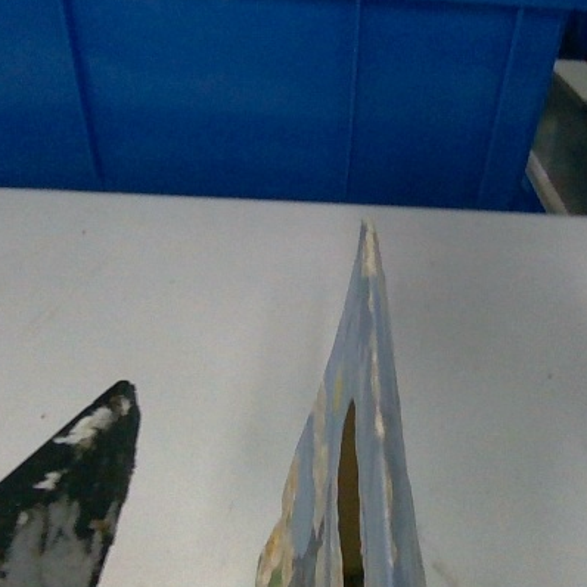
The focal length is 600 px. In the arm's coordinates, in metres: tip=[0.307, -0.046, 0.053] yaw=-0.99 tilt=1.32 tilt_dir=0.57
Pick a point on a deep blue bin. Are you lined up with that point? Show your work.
Deep blue bin: at (356, 59)
Where the gripper would land if lowered vertically: (373, 430)
Error right in the image ~ 0.016 m (measured parallel to the ground, though from here the point appears left of the landing spot)
Error up in the image ~ 0.305 m
Image right, in the arm's axes = (cos(yaw), sin(yaw)) = (cos(-0.99), sin(-0.99)) = (0.549, -0.836)
Image up, in the arm's axes = (-sin(yaw), cos(yaw)) = (0.836, 0.549)
Move = error right * image right + error up * image up = 0.016 * (0.549, -0.836) + 0.305 * (0.836, 0.549) = (0.264, 0.154) m
Goal = tip + move = (0.307, -0.046) + (0.264, 0.154) = (0.571, 0.108) m
Length of the move = sqrt(0.264**2 + 0.154**2) = 0.306 m
Lined up (within 0.02 m)? 0.306 >= 0.02, so no
